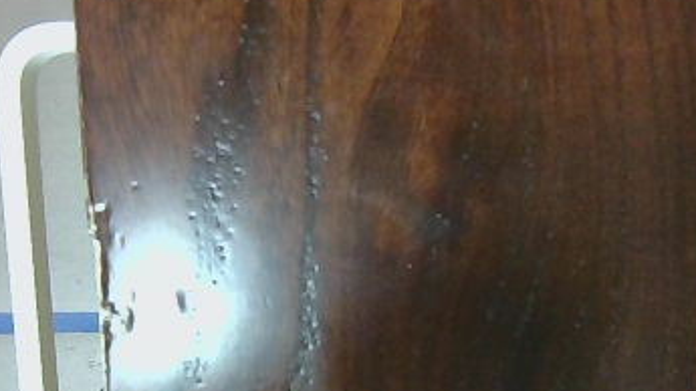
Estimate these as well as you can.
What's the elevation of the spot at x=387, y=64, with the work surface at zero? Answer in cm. It's 0.0 cm up.
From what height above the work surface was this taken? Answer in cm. It's 22.6 cm up.
